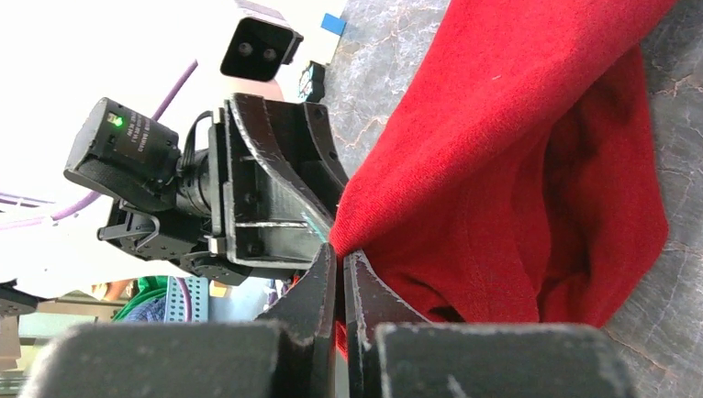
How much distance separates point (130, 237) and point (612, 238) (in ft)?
1.137

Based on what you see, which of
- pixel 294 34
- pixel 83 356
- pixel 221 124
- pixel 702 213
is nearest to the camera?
pixel 83 356

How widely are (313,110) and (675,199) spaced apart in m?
0.198

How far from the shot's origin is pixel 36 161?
61.6 cm

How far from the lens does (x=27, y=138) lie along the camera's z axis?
1.943 feet

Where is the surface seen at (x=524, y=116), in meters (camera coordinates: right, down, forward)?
(0.062, -0.030, 0.144)

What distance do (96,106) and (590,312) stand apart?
317 mm

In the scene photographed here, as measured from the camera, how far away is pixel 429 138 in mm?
148

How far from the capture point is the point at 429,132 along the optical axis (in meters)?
0.150

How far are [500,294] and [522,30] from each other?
4.34 inches

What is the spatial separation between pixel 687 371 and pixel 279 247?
191 millimetres

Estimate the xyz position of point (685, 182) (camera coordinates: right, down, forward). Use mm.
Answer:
(144, -7, 172)

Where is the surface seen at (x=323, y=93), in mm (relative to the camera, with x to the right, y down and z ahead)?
(-39, -145, 544)

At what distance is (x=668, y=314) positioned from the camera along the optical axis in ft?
0.546

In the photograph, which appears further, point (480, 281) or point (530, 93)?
point (480, 281)

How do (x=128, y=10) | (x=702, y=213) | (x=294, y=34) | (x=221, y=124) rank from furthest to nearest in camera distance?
(x=128, y=10), (x=294, y=34), (x=221, y=124), (x=702, y=213)

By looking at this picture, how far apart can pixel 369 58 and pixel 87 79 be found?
16.64 inches

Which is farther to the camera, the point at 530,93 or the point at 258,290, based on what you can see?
the point at 258,290

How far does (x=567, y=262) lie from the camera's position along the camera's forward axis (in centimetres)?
20.2

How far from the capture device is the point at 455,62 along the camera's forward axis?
170mm

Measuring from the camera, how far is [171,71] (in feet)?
1.964

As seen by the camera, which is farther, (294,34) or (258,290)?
(258,290)

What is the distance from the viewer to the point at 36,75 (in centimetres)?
54.9
